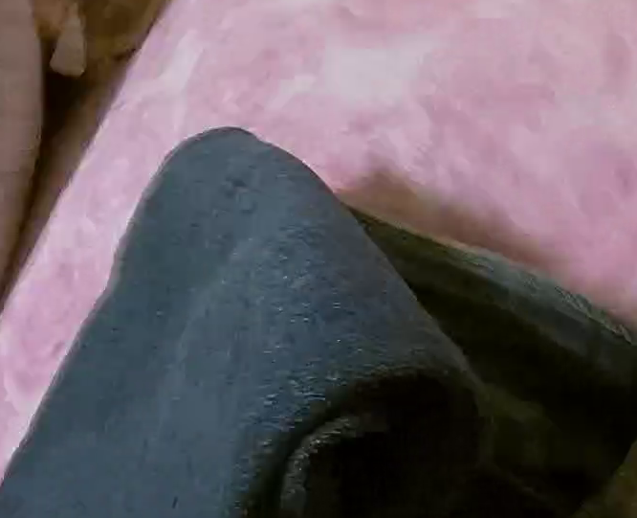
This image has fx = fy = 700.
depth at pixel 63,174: 56 centimeters
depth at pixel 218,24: 45 centimeters
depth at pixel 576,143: 21 centimeters
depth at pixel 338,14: 34 centimeters
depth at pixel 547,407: 13 centimeters
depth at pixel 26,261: 55 centimeters
